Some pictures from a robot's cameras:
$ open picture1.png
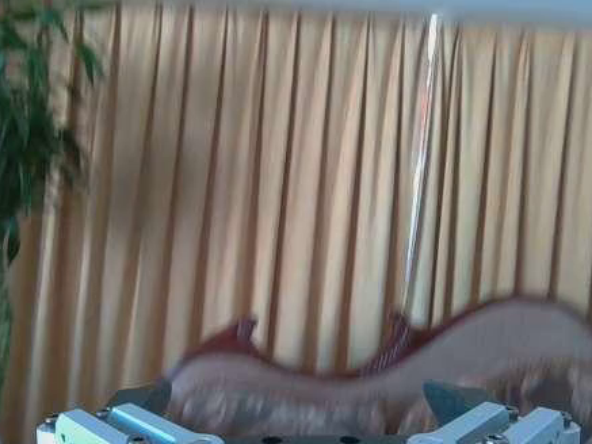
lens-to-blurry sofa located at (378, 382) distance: 1.97 m
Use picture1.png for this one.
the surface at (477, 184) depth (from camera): 2.67 m
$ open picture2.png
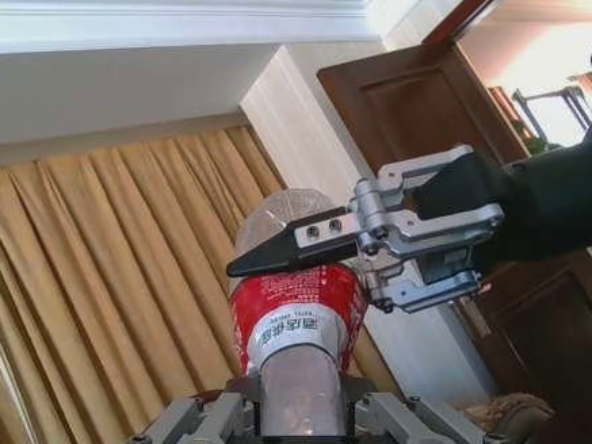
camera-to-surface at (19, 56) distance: 1.68 m
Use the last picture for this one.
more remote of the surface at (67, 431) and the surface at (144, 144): the surface at (144, 144)
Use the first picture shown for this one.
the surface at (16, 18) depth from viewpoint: 2.03 m
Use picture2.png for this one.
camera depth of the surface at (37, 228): 2.29 m
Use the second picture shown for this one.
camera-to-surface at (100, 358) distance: 2.18 m
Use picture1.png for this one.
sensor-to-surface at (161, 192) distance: 2.61 m
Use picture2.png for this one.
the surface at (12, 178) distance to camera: 2.34 m
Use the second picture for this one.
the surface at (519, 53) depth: 2.90 m
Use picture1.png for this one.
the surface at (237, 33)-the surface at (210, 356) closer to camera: the surface at (210, 356)
